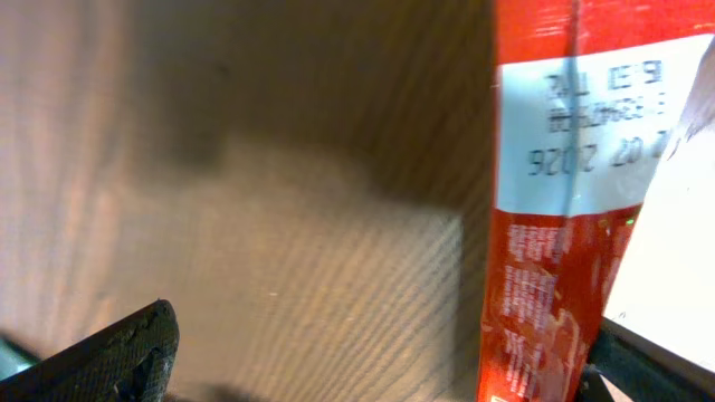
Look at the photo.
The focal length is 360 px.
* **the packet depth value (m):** 0.063
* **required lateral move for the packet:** right
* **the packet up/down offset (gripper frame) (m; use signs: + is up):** 0.068
